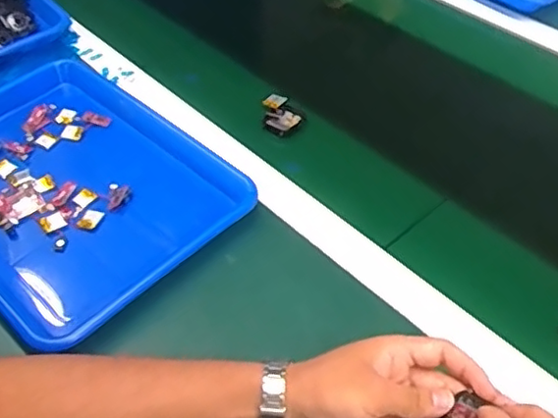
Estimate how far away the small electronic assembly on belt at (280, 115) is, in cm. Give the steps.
Edge pixels: (264, 99), (293, 132)
True span ≈ 4.9 cm
Apparent span = √((293 − 264)² + (132 − 99)²) = 44 px
Focal length ≈ 630 px
Distance = focal length × true span ÷ apparent span = 630 × 4.9 ÷ 44 = 70.2 cm
